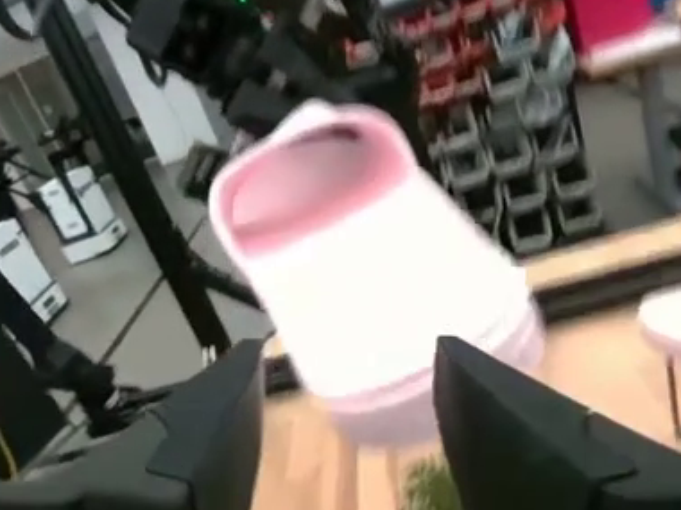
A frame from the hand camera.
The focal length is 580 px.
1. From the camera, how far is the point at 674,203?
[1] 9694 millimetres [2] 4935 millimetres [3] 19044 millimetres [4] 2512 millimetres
4
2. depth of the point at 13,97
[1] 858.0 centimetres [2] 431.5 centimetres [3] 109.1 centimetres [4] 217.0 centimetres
2
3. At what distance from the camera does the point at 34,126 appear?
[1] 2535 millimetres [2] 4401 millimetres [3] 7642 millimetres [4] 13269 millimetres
2
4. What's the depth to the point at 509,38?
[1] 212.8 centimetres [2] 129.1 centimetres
1
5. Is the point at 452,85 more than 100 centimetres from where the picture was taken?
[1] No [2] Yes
2
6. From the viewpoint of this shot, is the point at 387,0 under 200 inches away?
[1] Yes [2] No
1
